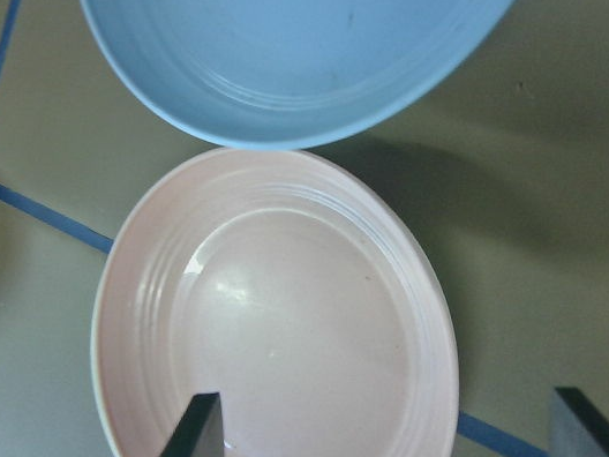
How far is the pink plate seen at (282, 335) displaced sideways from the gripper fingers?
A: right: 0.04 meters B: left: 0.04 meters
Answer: B
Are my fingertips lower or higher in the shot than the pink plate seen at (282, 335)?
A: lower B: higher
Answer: A
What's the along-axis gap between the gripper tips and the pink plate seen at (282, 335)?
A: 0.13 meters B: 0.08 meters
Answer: A
